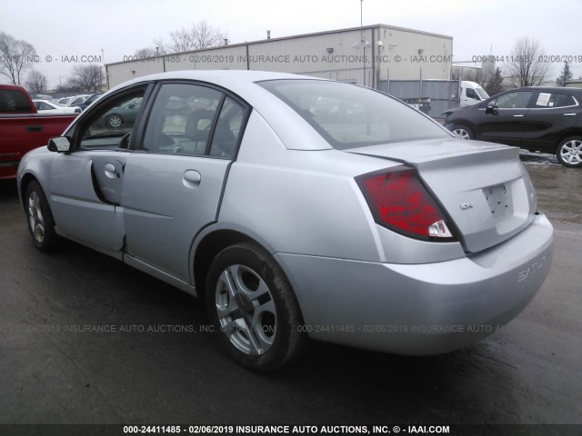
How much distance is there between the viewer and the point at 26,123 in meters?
6.86

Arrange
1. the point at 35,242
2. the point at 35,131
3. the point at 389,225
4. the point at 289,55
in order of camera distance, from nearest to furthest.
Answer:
the point at 389,225 < the point at 35,242 < the point at 35,131 < the point at 289,55

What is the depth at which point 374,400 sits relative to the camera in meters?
2.41

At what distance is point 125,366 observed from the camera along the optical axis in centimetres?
271

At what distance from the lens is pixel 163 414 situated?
90.6 inches

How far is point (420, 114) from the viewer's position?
345cm

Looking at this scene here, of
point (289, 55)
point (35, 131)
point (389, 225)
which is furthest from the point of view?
point (289, 55)

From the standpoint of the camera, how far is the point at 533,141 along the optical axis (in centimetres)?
1037

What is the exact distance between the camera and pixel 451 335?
2.09 metres

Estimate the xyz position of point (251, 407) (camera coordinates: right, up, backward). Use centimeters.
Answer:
(-19, -89, -236)

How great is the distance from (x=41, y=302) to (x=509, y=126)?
32.4 ft

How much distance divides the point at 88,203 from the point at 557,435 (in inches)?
125

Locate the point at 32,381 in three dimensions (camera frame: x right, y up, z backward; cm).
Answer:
(-132, -83, -257)

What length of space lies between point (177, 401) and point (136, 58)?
41013 mm

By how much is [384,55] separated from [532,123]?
1730 centimetres

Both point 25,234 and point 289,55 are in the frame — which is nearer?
point 25,234

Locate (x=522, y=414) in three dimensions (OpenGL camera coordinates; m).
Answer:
(1.06, -0.90, -2.31)

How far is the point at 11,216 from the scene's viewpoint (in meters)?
6.18

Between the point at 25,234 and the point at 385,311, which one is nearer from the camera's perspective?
the point at 385,311

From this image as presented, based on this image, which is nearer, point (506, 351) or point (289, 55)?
point (506, 351)

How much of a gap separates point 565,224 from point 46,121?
6.83m

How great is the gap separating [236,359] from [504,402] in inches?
52.8

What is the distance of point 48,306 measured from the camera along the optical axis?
3471mm
